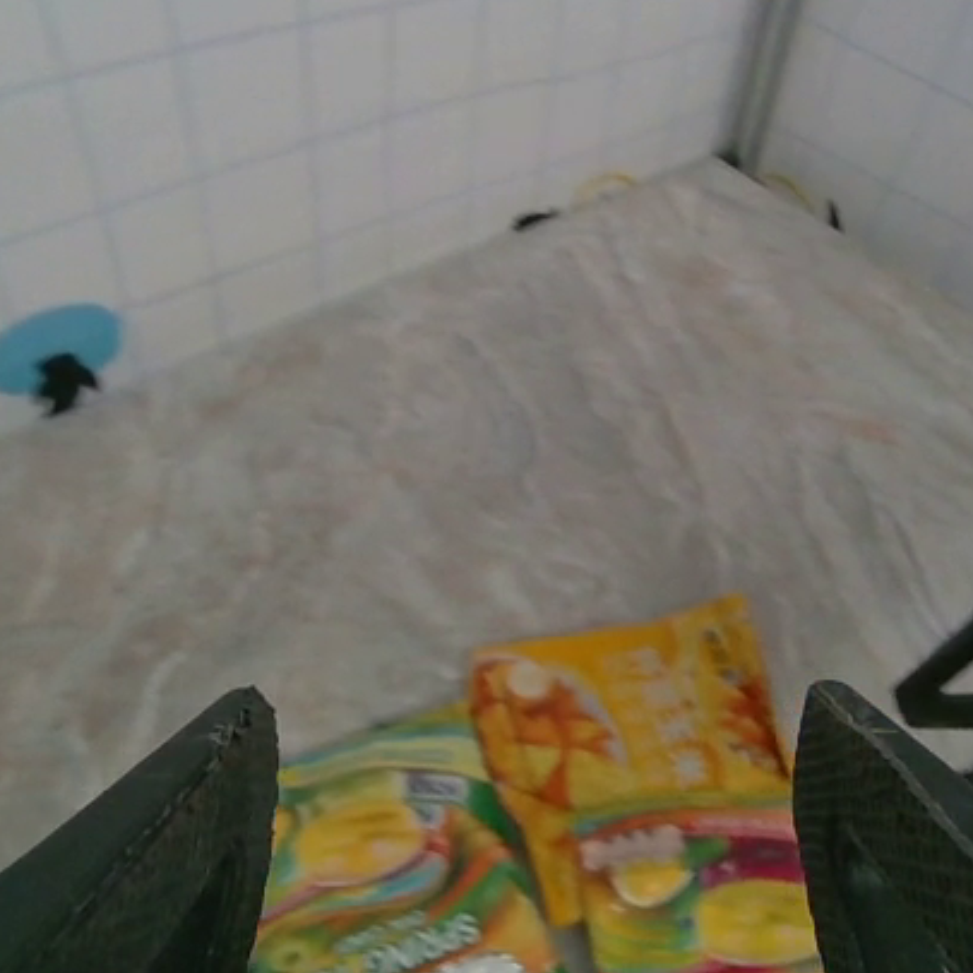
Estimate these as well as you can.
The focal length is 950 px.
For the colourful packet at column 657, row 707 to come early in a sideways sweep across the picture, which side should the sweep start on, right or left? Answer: right
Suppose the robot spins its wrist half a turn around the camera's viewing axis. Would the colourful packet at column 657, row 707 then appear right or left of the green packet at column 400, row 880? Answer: left
